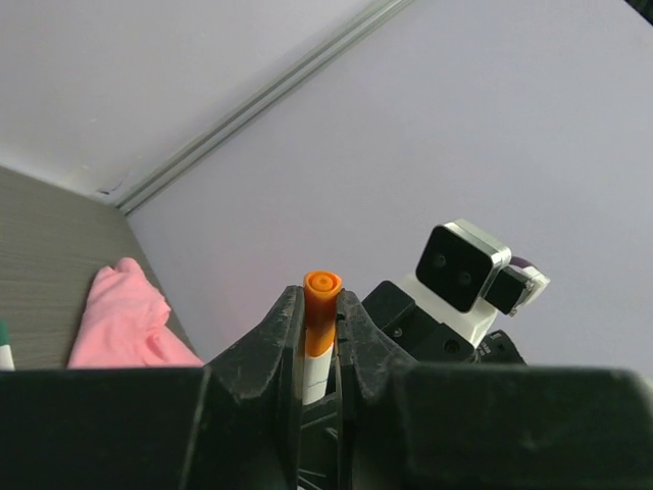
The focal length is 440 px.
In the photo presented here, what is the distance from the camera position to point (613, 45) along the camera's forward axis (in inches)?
27.82

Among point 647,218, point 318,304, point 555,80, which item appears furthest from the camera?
point 555,80

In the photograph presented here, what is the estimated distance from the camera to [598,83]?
702 mm

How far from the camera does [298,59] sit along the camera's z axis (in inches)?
31.63

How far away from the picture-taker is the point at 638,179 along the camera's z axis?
0.66 meters

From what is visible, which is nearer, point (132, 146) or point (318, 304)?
point (318, 304)

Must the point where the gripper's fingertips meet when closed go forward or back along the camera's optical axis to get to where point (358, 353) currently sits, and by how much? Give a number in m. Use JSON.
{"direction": "back", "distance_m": 0.058}

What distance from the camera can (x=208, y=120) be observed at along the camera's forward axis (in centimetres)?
80.5

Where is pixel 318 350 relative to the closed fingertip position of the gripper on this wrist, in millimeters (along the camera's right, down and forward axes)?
(0, 18, 2)

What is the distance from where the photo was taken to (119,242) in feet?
2.45

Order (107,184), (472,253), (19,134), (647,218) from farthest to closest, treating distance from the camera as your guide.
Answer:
(107,184), (647,218), (19,134), (472,253)

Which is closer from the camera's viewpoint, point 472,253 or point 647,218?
point 472,253

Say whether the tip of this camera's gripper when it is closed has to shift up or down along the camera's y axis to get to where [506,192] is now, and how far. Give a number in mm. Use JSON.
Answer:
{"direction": "up", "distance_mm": 103}

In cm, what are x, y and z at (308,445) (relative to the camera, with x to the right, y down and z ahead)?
(-0.7, 7.9, 17.3)

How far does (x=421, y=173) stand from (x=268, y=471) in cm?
71.4

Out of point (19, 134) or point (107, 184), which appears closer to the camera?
point (19, 134)

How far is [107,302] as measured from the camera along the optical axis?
0.56m

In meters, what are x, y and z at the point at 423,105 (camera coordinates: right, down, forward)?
(0.168, -0.241, 0.762)

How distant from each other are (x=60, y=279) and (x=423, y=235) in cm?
52.8

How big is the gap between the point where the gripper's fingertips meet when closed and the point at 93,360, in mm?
442

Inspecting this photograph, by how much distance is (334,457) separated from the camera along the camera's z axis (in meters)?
0.19

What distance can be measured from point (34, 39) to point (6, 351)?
359 millimetres

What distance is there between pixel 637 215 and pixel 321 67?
1.890 feet

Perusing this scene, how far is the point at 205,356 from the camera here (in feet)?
2.50

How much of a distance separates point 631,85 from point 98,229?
0.88m

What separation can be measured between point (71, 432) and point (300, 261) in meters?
0.73

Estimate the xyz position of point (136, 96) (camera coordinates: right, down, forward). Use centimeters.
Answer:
(-28.9, -22.6, 66.7)
